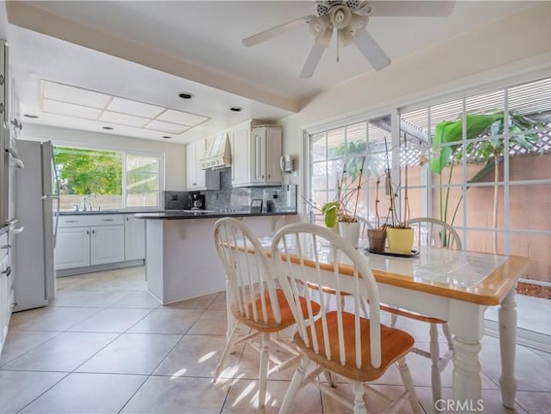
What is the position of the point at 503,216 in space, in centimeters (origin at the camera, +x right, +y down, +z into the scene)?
(173, 7, 206)

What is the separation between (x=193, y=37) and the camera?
2211 millimetres

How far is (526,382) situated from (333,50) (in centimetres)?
270

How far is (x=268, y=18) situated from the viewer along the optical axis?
1.98 meters

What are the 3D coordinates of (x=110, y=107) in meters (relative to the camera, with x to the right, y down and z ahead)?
(-2.00, -1.20, 3.27)

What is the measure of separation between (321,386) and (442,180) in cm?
204

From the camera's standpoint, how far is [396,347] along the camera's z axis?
40.8 inches

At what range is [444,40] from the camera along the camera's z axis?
2246 mm

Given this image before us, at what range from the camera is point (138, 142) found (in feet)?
15.9

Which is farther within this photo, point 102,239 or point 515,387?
point 102,239

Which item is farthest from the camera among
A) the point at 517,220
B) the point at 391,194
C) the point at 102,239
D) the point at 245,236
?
the point at 102,239

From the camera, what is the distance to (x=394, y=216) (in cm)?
142

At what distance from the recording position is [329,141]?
3.34 meters

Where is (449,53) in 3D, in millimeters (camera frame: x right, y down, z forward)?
(1437, -1261, 2239)

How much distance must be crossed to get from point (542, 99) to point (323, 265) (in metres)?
2.10

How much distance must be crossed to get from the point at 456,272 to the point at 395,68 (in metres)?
2.25

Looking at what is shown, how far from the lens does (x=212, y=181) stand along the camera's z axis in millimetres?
4878

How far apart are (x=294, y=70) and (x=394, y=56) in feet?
3.10

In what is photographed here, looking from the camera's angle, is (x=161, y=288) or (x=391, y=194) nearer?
(x=391, y=194)

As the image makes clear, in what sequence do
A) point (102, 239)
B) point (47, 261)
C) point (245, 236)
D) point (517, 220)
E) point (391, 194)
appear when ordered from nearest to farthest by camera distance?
point (245, 236) < point (391, 194) < point (517, 220) < point (47, 261) < point (102, 239)

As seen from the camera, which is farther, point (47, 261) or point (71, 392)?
point (47, 261)

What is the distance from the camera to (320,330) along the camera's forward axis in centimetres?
115

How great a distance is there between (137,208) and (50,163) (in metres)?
2.33
